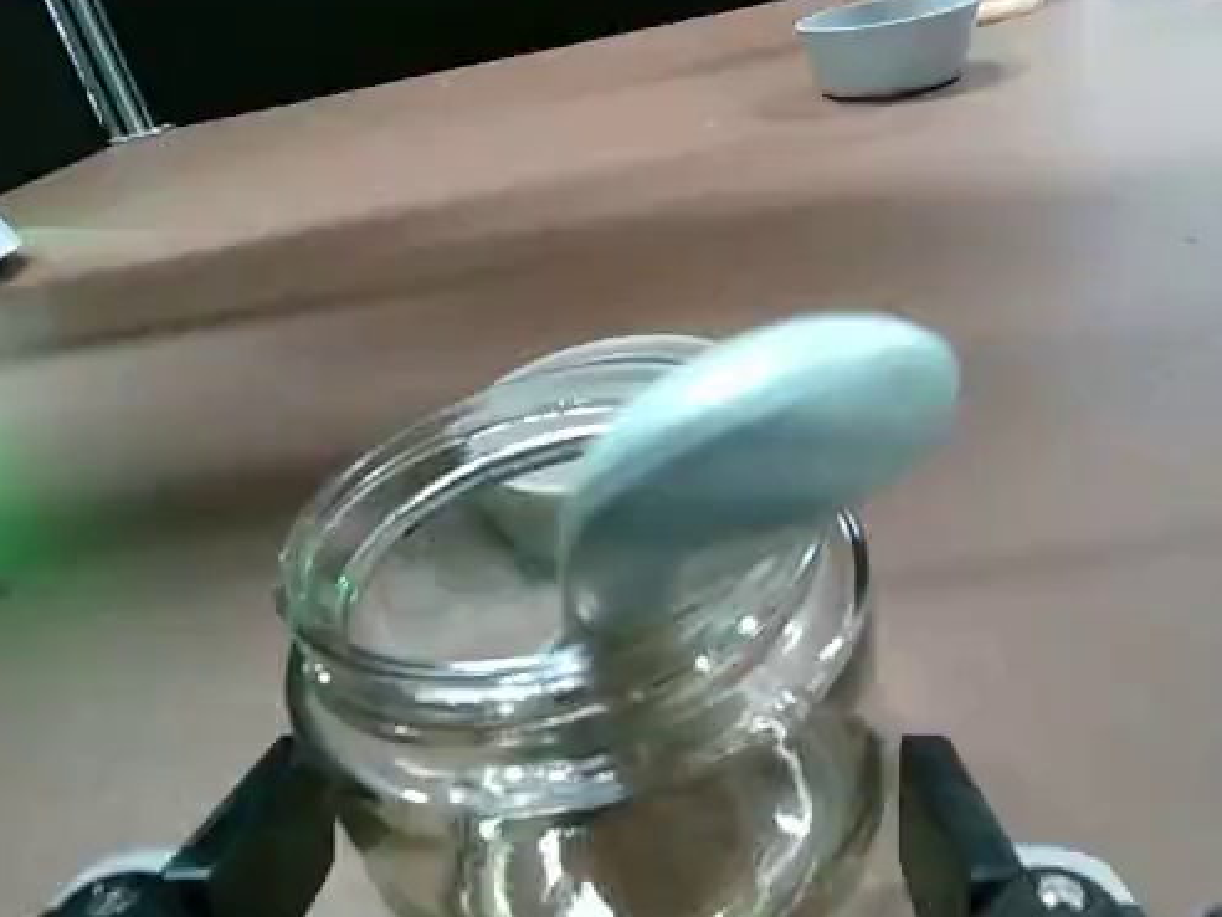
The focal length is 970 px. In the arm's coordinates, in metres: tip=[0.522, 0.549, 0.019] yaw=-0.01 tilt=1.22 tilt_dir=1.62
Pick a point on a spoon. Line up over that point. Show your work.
Spoon: pixel (751, 431)
Going straight down, the gripper lands at: (623, 746)
Gap right in the picture ≈ 0.029 m
Gap up in the picture ≈ -0.005 m (measured in the arm's xy plane; from this camera angle, the point appears above the landing spot)
Picture right, in the arm's axes = (cos(yaw), sin(yaw)) = (cos(-0.01), sin(-0.01)) = (1.000, -0.010)
Picture up, in the arm's axes = (-sin(yaw), cos(yaw)) = (0.010, 1.000)
Move = gap right × picture right + gap up × picture up = 0.029 × (1.000, -0.010) + (-0.005) × (0.010, 1.000) = (0.029, -0.005) m
New position = tip + move = (0.522, 0.549) + (0.029, -0.005) = (0.551, 0.544) m
Length of the move = √(0.029² + (-0.005)²) = 0.029 m
Lined up to begin with (within 0.02 m)? 0.029 ≥ 0.02, so no
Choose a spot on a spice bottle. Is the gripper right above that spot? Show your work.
Spice bottle: pixel (579, 791)
Going straight down, the gripper lands at: (623, 746)
Gap right in the picture ≈ 0.000 m
Gap up in the picture ≈ -0.028 m
Picture right, in the arm's axes = (cos(yaw), sin(yaw)) = (cos(-0.01), sin(-0.01)) = (1.000, -0.010)
Picture up, in the arm's axes = (-sin(yaw), cos(yaw)) = (0.010, 1.000)
Move = gap right × picture right + gap up × picture up = 0.000 × (1.000, -0.010) + (-0.028) × (0.010, 1.000) = (0.000, -0.028) m
New position = tip + move = (0.522, 0.549) + (0.000, -0.028) = (0.522, 0.521) m
Length of the move = √(0.000² + (-0.028)²) = 0.028 m
Lined up (within 0.02 m)? 0.028 ≥ 0.02, so no
